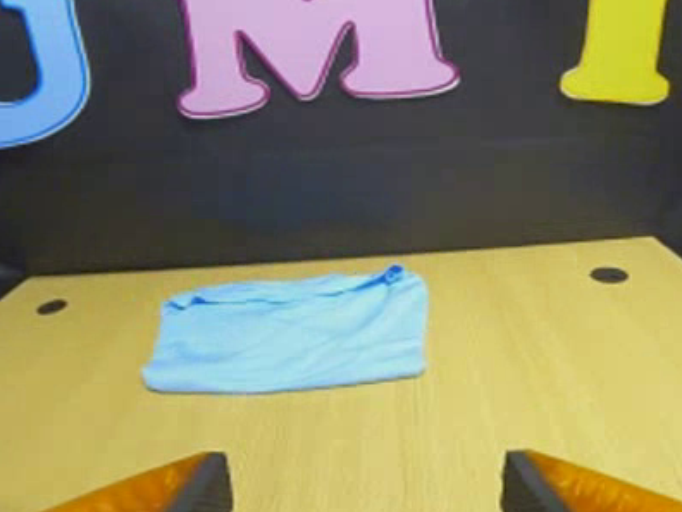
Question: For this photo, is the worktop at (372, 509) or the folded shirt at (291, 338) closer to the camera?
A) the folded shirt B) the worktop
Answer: B

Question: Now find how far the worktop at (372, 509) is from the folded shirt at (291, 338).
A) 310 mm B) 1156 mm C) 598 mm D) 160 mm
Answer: A

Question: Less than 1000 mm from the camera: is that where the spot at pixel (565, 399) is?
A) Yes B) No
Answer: A

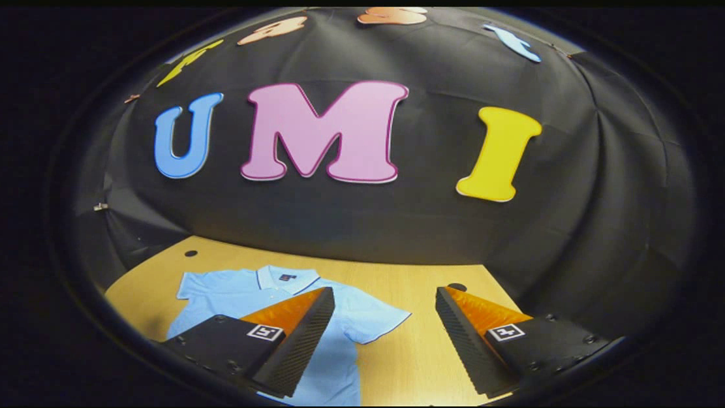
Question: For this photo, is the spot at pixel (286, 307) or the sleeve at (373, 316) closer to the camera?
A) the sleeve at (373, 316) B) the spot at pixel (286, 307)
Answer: B

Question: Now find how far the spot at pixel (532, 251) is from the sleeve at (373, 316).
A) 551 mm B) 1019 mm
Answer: A

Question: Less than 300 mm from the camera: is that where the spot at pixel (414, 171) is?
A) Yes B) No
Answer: B

